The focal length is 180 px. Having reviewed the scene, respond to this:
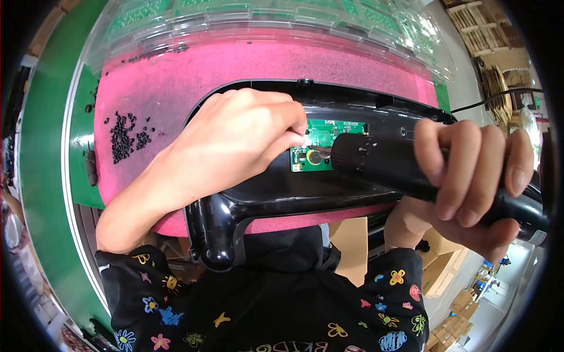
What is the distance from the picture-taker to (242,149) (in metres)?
0.118

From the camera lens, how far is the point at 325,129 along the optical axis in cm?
20.7

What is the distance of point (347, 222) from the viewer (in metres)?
0.545

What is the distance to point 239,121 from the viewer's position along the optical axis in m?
0.112

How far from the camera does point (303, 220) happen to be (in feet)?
0.738

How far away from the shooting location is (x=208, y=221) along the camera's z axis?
199 millimetres

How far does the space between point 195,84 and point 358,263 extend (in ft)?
2.129

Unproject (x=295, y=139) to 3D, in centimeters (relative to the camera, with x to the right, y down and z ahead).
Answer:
(1.9, -3.4, 17.4)

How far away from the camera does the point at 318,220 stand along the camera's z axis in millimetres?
228

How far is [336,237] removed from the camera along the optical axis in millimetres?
569

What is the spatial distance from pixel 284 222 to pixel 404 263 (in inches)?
8.43

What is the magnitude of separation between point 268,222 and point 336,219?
0.301ft

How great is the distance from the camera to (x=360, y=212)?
23.7 cm

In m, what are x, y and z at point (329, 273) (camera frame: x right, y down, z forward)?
(0.110, 0.206, 0.327)

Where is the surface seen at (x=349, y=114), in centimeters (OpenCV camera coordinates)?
(9.4, -7.7, 21.2)
